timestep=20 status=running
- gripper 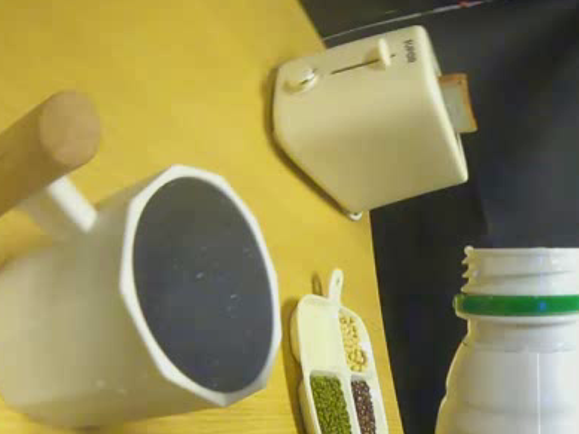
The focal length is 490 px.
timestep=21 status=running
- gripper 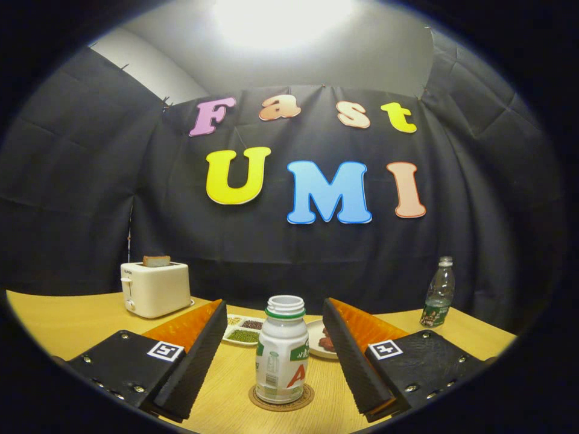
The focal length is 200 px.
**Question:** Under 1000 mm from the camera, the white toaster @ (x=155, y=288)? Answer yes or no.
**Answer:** yes

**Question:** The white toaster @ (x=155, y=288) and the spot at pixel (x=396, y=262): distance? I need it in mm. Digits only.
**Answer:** 795

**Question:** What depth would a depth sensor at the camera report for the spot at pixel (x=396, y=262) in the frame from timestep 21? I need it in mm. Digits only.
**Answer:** 649

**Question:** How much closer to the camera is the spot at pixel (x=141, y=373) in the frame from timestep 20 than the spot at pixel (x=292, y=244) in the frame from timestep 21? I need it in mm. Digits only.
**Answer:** 585

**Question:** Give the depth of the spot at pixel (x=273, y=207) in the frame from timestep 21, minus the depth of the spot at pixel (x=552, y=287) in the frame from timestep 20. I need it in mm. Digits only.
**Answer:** 647

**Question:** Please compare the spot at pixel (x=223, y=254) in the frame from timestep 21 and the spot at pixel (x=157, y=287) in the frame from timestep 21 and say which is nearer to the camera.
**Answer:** spot at pixel (x=157, y=287) in the frame from timestep 21

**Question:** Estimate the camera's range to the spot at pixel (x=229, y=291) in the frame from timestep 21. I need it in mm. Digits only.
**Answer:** 696

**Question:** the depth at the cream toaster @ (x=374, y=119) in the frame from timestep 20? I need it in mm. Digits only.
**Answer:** 447

